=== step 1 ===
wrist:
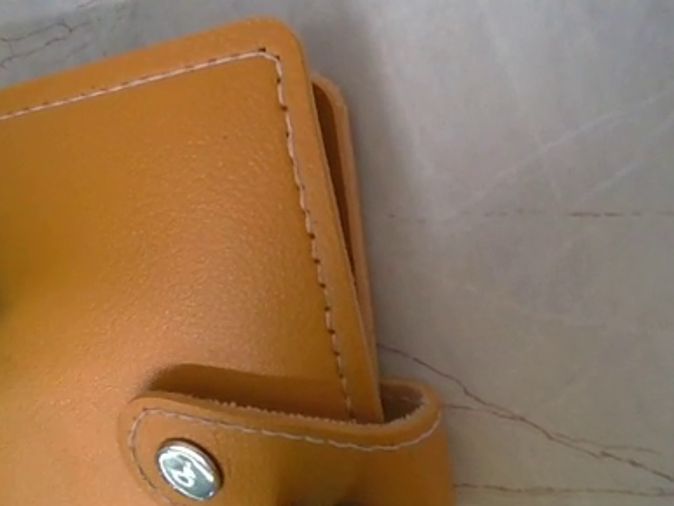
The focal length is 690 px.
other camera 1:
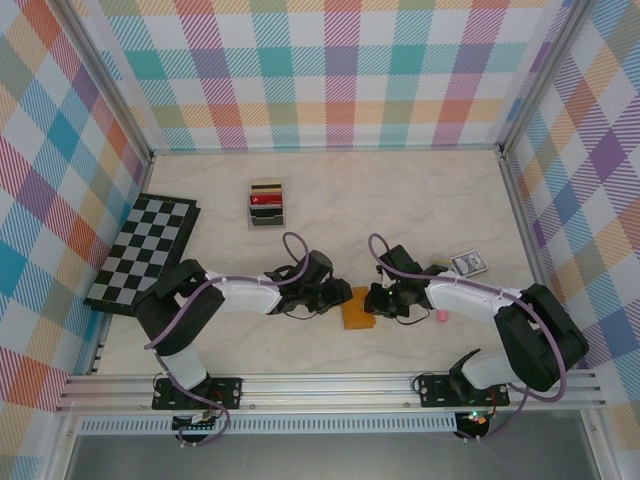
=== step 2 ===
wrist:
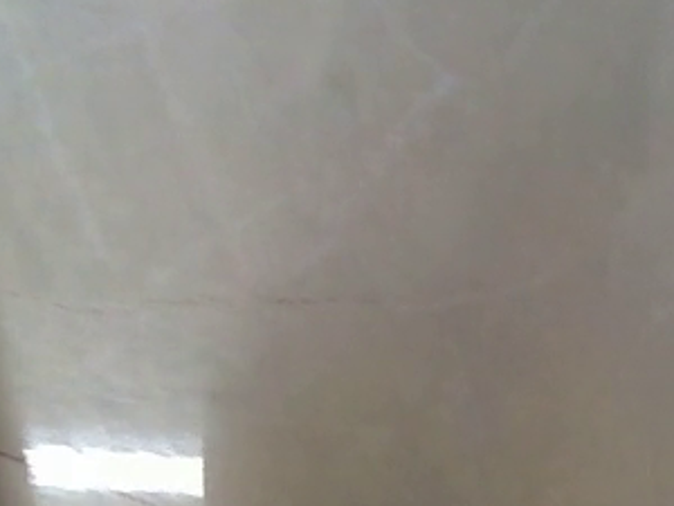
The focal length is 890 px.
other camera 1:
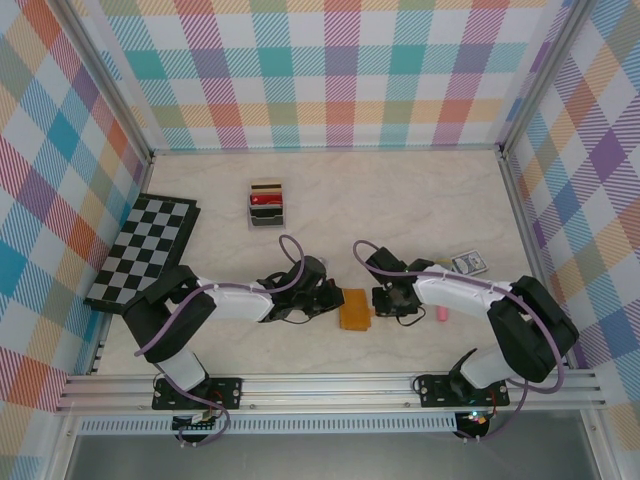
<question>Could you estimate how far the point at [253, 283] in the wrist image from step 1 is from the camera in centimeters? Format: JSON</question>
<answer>{"result_cm": 8.2}</answer>
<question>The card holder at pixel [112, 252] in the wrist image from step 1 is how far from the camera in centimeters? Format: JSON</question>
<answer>{"result_cm": 8.8}</answer>
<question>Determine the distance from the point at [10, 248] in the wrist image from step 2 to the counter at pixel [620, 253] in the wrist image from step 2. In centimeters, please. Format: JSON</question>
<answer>{"result_cm": 5.9}</answer>
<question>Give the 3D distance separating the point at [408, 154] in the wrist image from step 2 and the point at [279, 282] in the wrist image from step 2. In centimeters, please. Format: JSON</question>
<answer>{"result_cm": 1.7}</answer>
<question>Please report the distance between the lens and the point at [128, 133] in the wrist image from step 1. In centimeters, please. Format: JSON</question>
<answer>{"result_cm": 8.2}</answer>
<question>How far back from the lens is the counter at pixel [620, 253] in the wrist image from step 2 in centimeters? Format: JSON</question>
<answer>{"result_cm": 8.0}</answer>
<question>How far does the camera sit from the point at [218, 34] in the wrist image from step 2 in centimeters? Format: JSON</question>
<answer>{"result_cm": 8.2}</answer>
